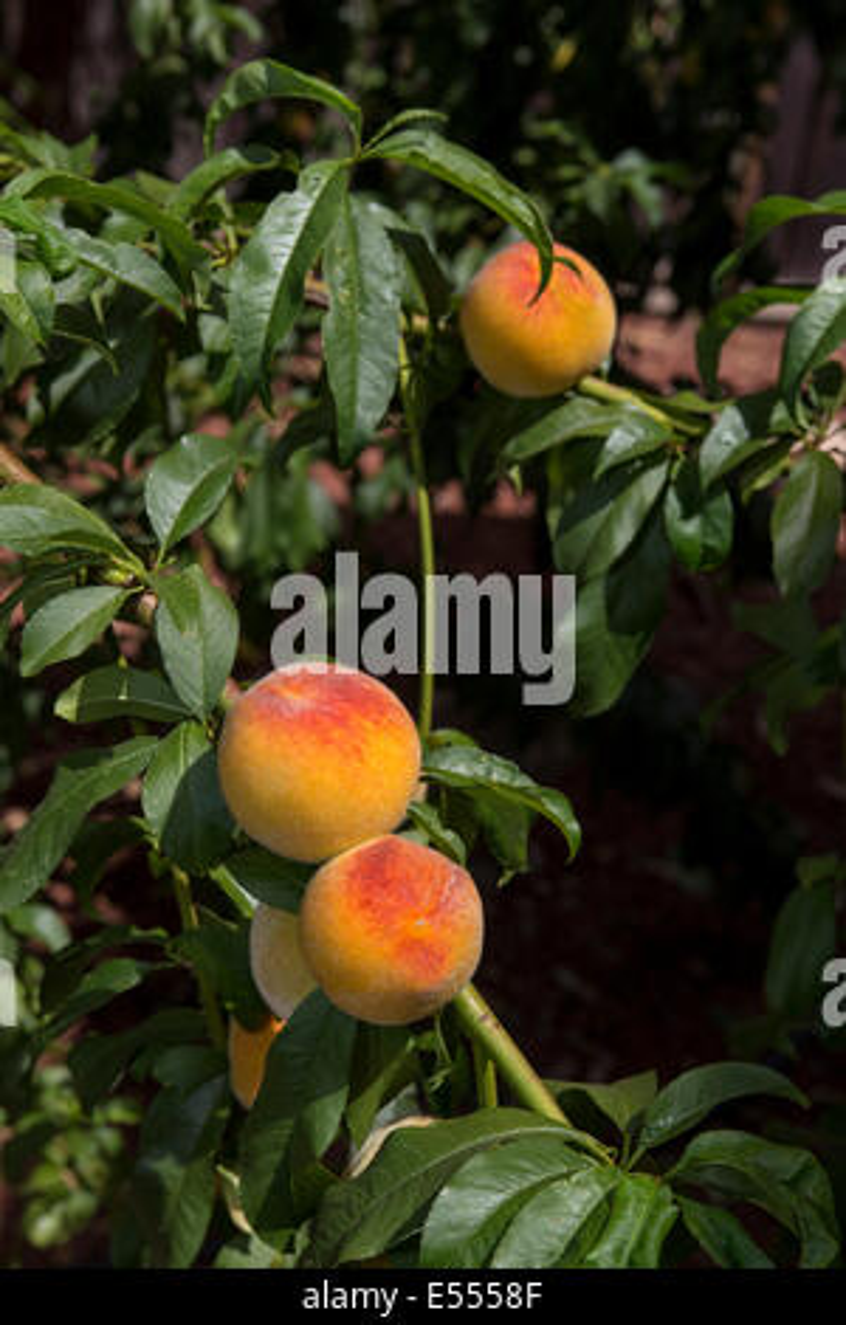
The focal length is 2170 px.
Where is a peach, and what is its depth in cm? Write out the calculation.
Location: (317, 759)
Endpoints: (221, 787), (415, 728)
Size in pixels = √((415 - 221)² + (787 - 728)²) = 203 px
True size ≈ 6.8 cm
Distance from the camera = focal length × true size / size in pixels = 2170 × 6.8 / 203 = 72.7 cm
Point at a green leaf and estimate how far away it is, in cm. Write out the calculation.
Location: (407, 1182)
Endpoints: (303, 1258), (520, 1109)
Size in pixels = √((520 - 303)² + (1258 - 1109)²) = 263 px
True size ≈ 8.7 cm
Distance from the camera = focal length × true size / size in pixels = 2170 × 8.7 / 263 = 71.8 cm
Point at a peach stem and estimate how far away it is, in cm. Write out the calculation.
Location: (424, 548)
Endpoints: (401, 336), (427, 737)
Size in pixels = √((427 - 401)² + (737 - 336)²) = 402 px
True size ≈ 15.7 cm
Distance from the camera = focal length × true size / size in pixels = 2170 × 15.7 / 402 = 84.7 cm
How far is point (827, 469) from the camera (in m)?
0.877
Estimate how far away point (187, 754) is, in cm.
74.5
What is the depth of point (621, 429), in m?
0.877
